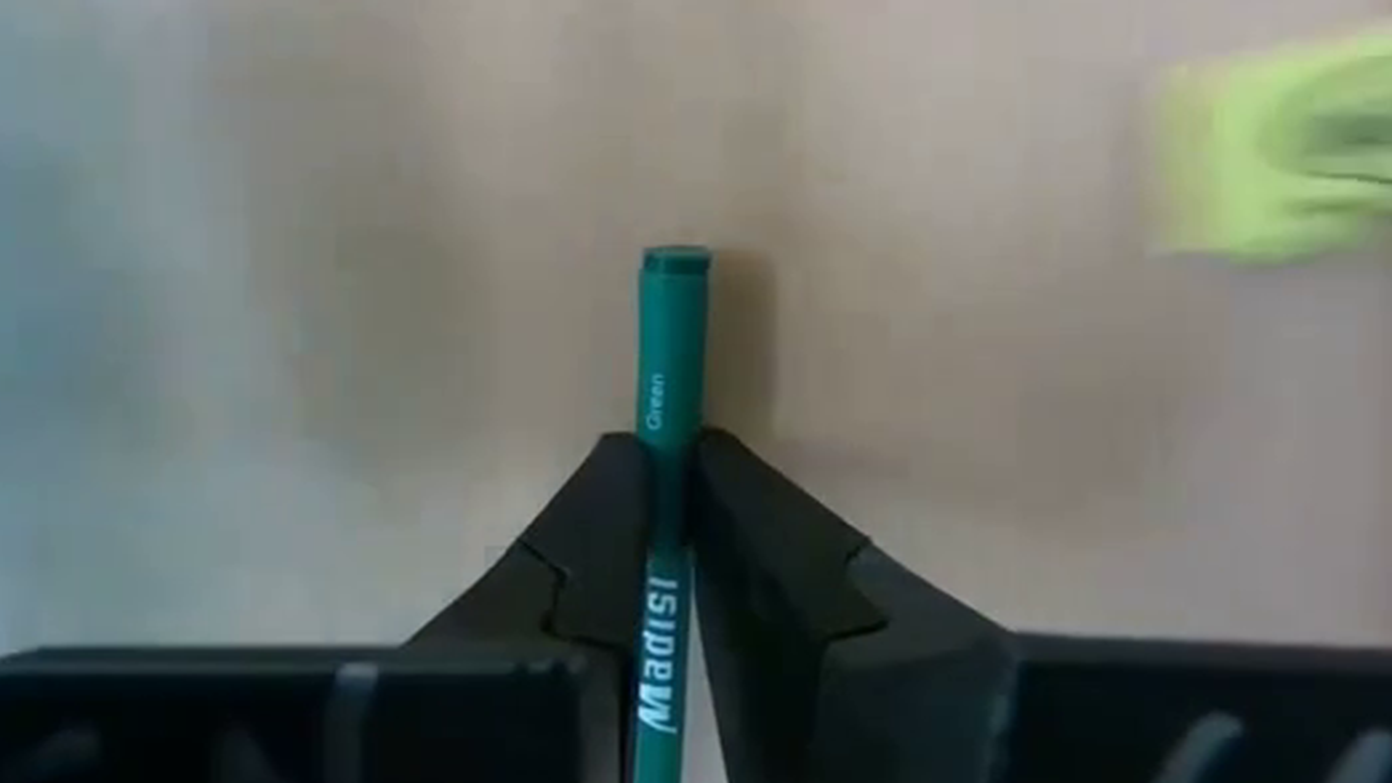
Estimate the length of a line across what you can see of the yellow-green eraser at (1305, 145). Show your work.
Actual span ≈ 2.4 cm
Endpoints: (1285, 46), (1327, 247)
Span in pixels = √((1327 - 1285)² + (247 - 46)²) = 205 px
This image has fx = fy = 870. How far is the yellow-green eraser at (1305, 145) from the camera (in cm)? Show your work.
Distance from the camera = focal length · actual span / span in pixels = 870 · 2.4 / 205 = 10.2 cm
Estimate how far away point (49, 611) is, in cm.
12.8
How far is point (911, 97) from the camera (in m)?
0.099
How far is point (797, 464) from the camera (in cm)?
11.1
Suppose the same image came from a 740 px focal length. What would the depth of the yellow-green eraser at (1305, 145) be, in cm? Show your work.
Distance from the camera = focal length · actual span / span in pixels = 740 · 2.4 / 205 = 8.7 cm
